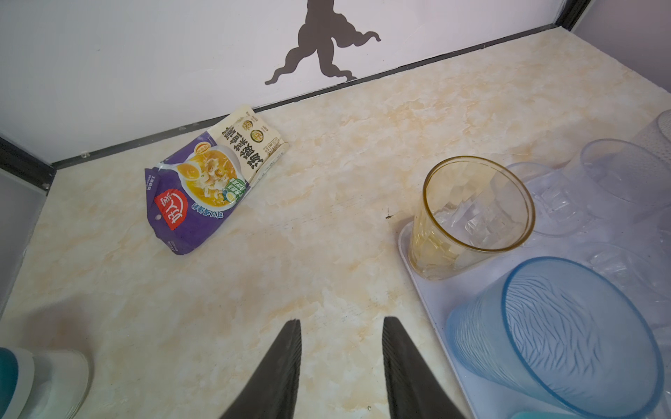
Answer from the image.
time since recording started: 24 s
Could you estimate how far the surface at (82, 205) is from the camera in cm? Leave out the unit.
38.9
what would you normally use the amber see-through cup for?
it's normally used for drinking from.
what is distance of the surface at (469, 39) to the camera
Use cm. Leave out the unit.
55.7
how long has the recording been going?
24 seconds
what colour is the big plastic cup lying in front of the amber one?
it's a see-through light blue.
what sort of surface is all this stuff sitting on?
a beige marble-look tabletop
